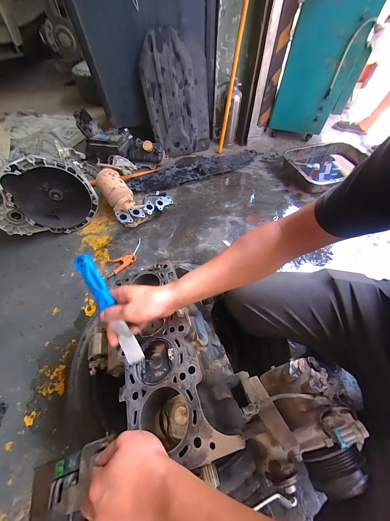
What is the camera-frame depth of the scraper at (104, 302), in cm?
32.2
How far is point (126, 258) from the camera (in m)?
0.876
